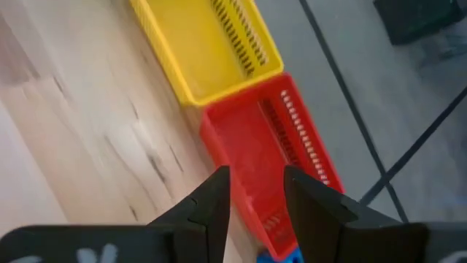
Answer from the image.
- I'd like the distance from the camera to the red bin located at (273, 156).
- 29.3 centimeters
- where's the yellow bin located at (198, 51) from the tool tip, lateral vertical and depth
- left 5.2 centimeters / up 4.8 centimeters / forward 18.8 centimeters
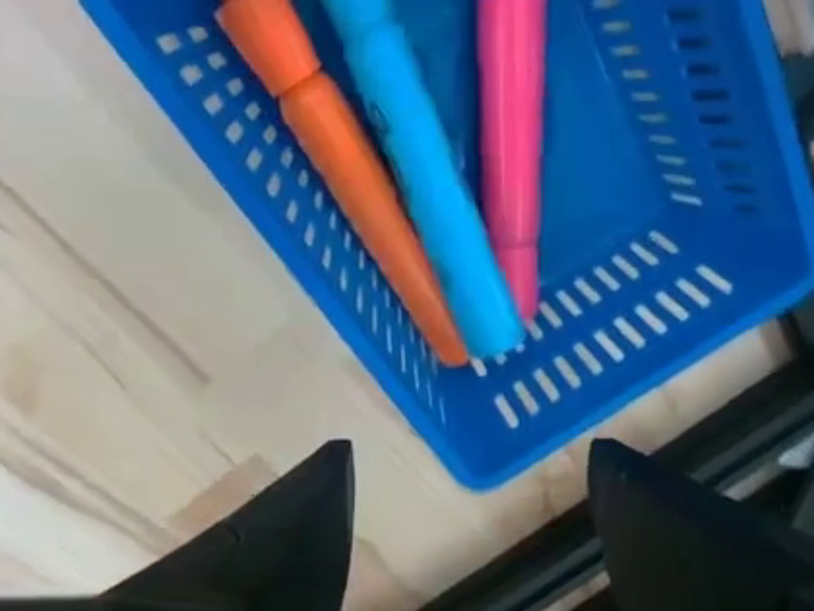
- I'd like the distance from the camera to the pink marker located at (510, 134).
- 17.3 centimeters
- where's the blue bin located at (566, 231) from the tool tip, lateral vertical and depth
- right 4.0 centimeters / up 2.1 centimeters / forward 11.0 centimeters
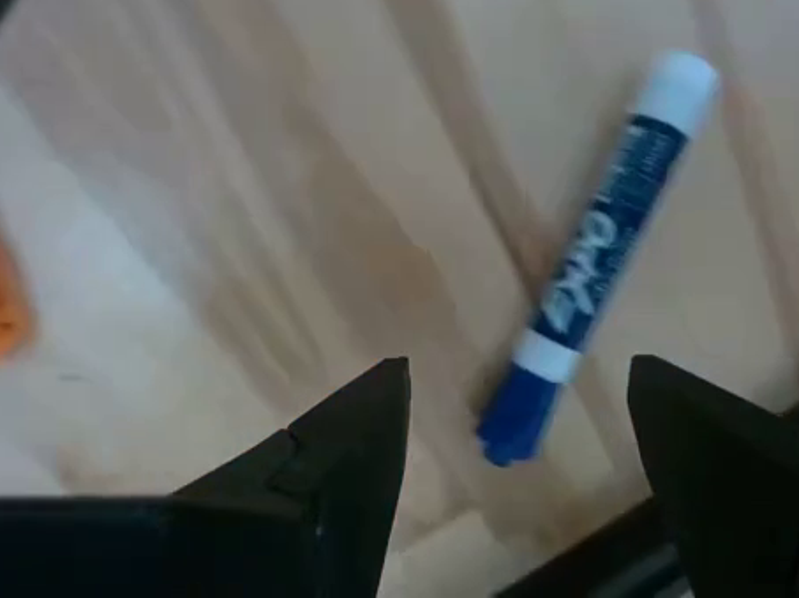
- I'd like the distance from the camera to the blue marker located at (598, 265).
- 15.3 centimeters
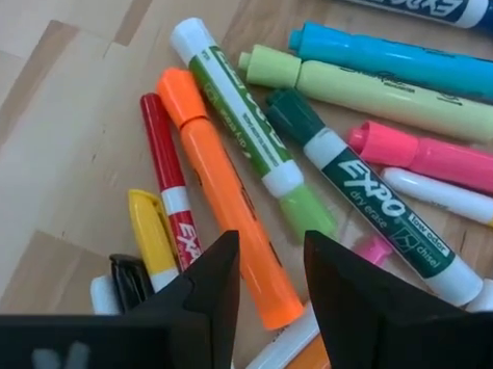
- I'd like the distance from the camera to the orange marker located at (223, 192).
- 14.6 centimeters
